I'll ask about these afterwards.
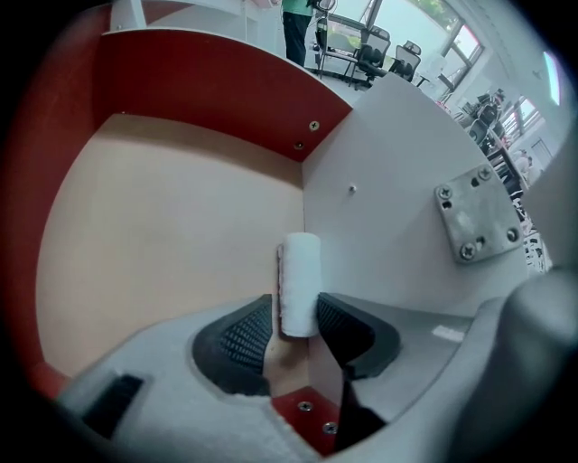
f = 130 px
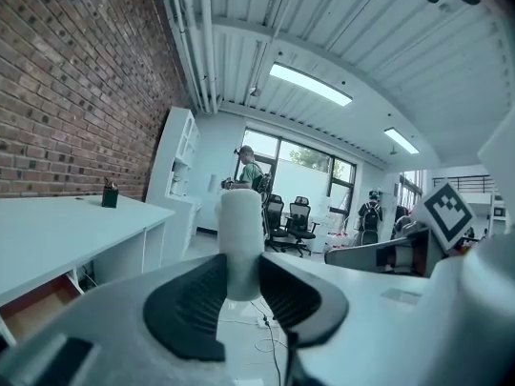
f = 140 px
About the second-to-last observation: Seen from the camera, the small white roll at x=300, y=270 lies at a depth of 10 cm.
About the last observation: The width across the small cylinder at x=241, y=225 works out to 3 cm.
